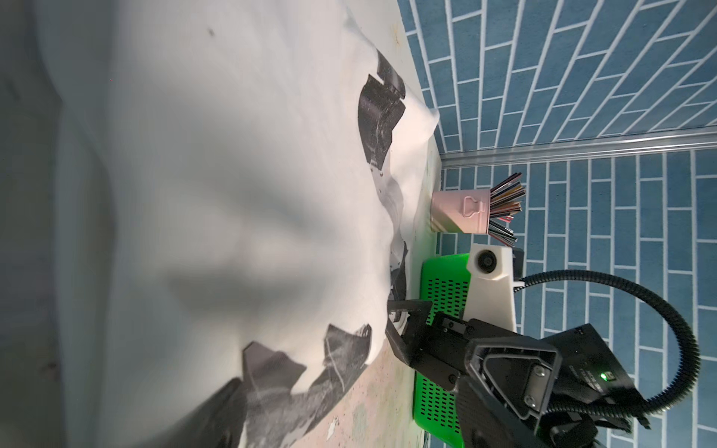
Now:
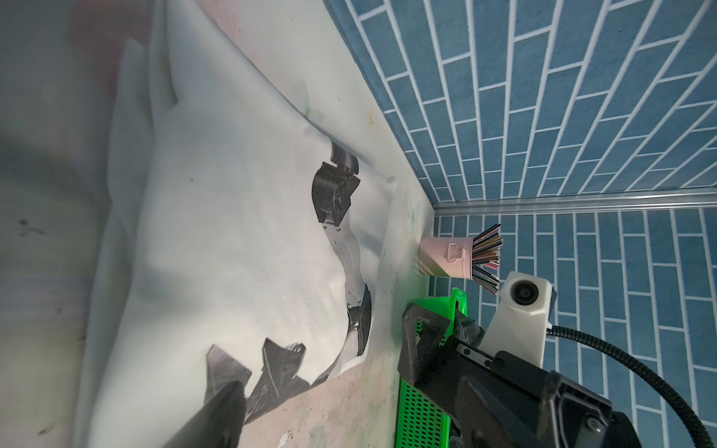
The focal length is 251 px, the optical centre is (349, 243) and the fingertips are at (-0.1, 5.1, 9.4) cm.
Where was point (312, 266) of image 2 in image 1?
[366, 220]
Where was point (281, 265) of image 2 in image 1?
[339, 219]
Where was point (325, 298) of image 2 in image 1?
[380, 261]
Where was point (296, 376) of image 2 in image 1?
[364, 365]
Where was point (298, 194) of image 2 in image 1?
[345, 116]
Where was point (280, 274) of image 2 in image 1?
[339, 233]
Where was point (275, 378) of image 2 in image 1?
[343, 371]
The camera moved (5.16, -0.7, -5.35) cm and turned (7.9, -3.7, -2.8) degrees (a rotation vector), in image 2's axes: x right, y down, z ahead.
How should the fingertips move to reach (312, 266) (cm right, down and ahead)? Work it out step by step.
In image 1: (366, 220)
Lens distortion: small
Without the rotation = (366, 220) rotated by (-7.9, 3.7, 2.8) degrees = (383, 256)
Shift in x = 383 - 312 = 71 px
Pixels from centre = 383 - 349 = 34 px
Depth = (focal length * move right - pixels from centre * move ahead) / shift = (251 * 5.16 - 34 * (-5.35)) / 71 = (1295.16 - (-181.9)) / 71 = 1477.06 / 71 = 20.8 cm
Right of the camera = (x - centre x) * depth / focal length = (312 - 349) * 20.8 / 251 = -3.1 cm
Down from the camera = (y - centre y) * depth / focal length = (266 - 243) * 20.8 / 251 = 1.9 cm
From the fingertips = (right, down, depth) - fingertips = (-3.1, 1.9, 20.8) - (-0.1, 5.1, 9.4) = (-3.0, -3.2, 11.4) cm
Between the fingers? no
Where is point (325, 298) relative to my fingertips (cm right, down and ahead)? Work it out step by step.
In image 1: (380, 261)
Lens distortion: small
Without the rotation = (380, 261) rotated by (-7.9, 3.7, 2.8) degrees = (396, 299)
Shift in x = 396 - 325 = 71 px
Pixels from centre = 396 - 349 = 47 px
Depth = (focal length * move right - pixels from centre * move ahead) / shift = (251 * 5.16 - 47 * (-5.35)) / 71 = (1295.16 - (-251.45)) / 71 = 1546.61 / 71 = 21.8 cm
Right of the camera: about -2.0 cm
Down from the camera: about 4.4 cm
From the fingertips = (right, down, depth) - fingertips = (-2.0, 4.4, 21.8) - (-0.1, 5.1, 9.4) = (-1.9, -0.7, 12.4) cm
Between the fingers? no
